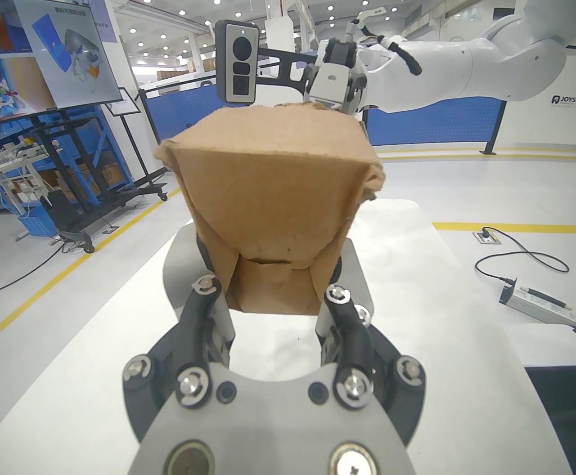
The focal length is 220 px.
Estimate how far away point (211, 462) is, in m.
0.044
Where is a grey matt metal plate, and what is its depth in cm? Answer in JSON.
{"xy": [271, 431], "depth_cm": 4.9}
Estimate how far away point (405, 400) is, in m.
0.061
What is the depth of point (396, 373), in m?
0.067
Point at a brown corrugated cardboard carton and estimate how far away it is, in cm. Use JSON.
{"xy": [275, 185], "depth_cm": 7.7}
